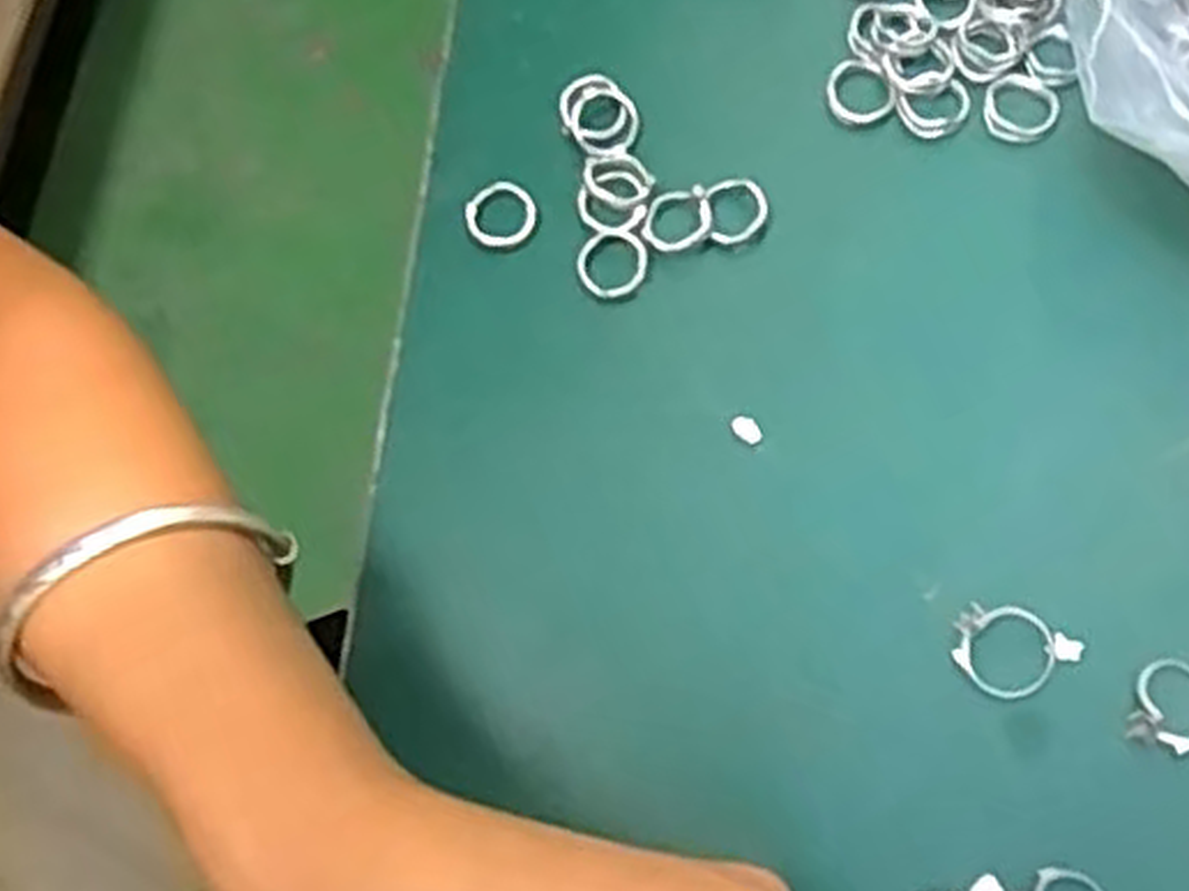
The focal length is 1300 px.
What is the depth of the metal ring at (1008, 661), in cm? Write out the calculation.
Edge pixels: (948, 655), (1085, 655)
True size ≈ 3.6 cm
Size in pixels = 1085 - 948 = 137 px
Depth = focal length × true size / size in pixels = 1300 × 3.6 / 137 = 34.2 cm
